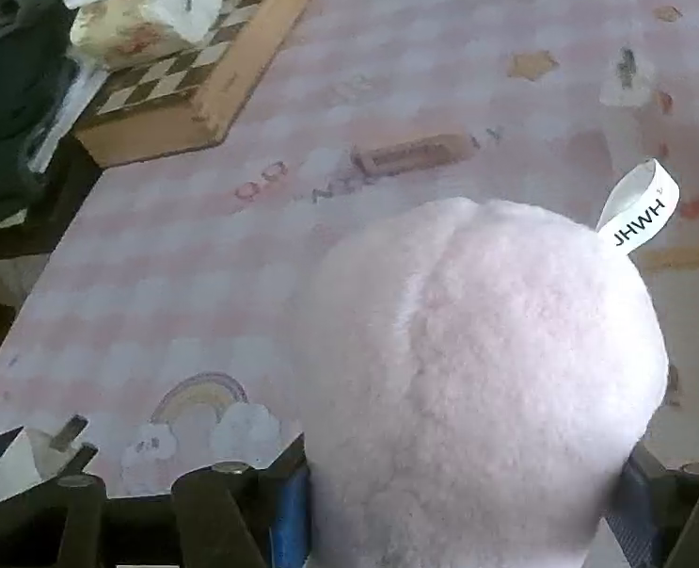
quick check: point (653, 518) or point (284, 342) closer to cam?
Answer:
Out of point (653, 518) and point (284, 342), closest to the camera is point (653, 518).
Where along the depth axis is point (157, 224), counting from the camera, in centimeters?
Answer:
Looking through the camera, point (157, 224) is about 51.6 cm away.
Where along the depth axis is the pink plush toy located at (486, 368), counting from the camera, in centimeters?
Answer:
Measured from the camera, the pink plush toy located at (486, 368) is 10.1 cm away.
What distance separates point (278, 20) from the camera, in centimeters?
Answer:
By my estimate, point (278, 20) is 62.4 cm from the camera.
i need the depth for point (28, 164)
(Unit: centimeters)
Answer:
In this image, the depth of point (28, 164) is roughly 61.0 cm.
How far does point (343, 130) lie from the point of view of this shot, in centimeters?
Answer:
The distance between the lens and point (343, 130) is 49.5 cm.
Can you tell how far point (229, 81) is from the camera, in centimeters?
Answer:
Point (229, 81) has a depth from the camera of 55.8 cm.
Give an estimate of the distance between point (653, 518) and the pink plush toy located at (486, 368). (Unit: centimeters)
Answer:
As the crow flies, point (653, 518) to the pink plush toy located at (486, 368) is 3.3 cm.
